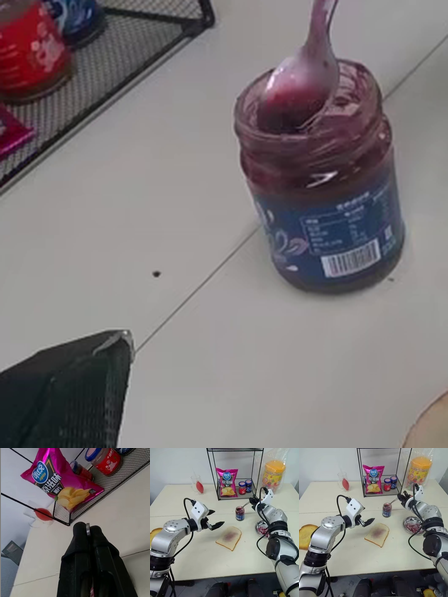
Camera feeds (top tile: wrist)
the spot at 242,291 depth (from camera): 28.6 centimetres
straight-line distance the silver spoon at pixel 320,19 to the spot at 245,325: 12.0 centimetres
proximity winner the silver spoon at pixel 320,19 vs the spot at 173,327: The silver spoon at pixel 320,19
estimated 3D distance, the spot at 173,327 to the spot at 24,63: 23.6 centimetres
the spot at 245,325 z distance from camera: 27.1 centimetres
